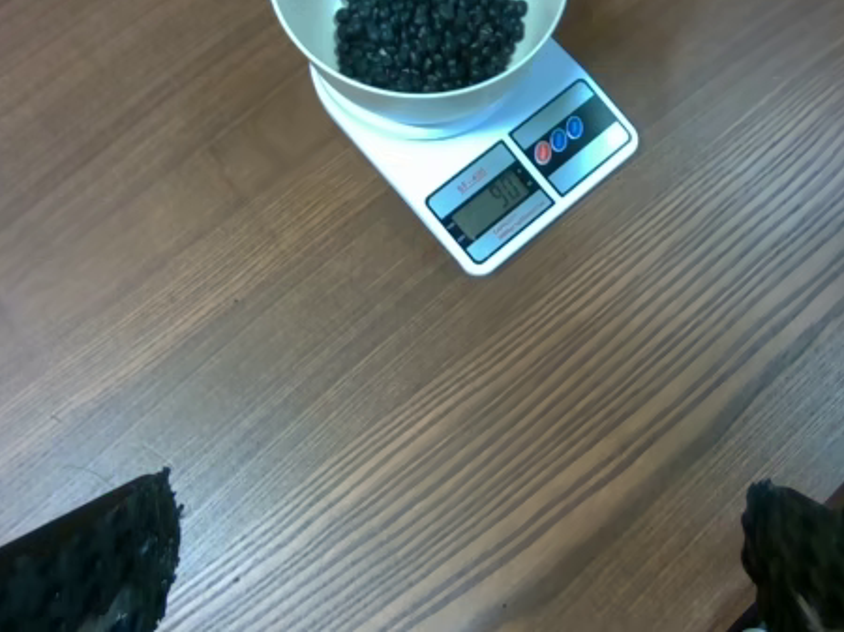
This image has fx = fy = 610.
### Along the line the hand is pointing, how far ahead of the fingertips does the display at (507,190) lie, in centimetres? No need to be exact.
31cm

### Teleop check — nudging the hand 40cm forward, would it still be short of the bowl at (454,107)? Write 1 for yes and 0 for no.
0

### The gripper needs to line up with the display at (507,190); what side-to-side move does that take, in centimetres? No need to be exact.
2cm right

### Should the jaws be shifted right to match up with the bowl? Write 1 for yes and 0 for no.
0

